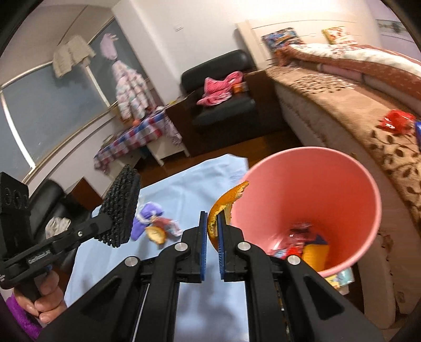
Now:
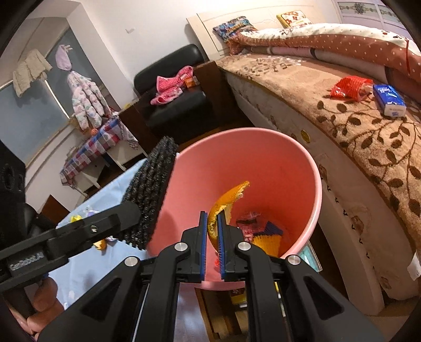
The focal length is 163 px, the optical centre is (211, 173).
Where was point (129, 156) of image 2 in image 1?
[169, 152]
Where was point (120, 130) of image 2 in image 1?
[164, 125]
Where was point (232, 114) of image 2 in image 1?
[277, 124]
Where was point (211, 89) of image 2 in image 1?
[259, 98]
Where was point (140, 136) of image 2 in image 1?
[185, 134]
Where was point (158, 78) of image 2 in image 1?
[207, 79]
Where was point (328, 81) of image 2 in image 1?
[379, 111]
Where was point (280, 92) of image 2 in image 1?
[337, 115]
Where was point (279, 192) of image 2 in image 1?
[335, 206]
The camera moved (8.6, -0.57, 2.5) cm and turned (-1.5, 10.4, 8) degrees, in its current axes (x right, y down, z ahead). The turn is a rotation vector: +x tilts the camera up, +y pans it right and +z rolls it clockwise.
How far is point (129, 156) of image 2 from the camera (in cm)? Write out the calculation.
In image 1: (169, 152)
Lens distortion: too large to triangulate
Depth by eye ≈ 154.3 cm
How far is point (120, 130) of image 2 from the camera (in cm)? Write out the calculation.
In image 1: (164, 125)
Lens distortion: too large to triangulate
Depth by eye ≈ 127.7 cm
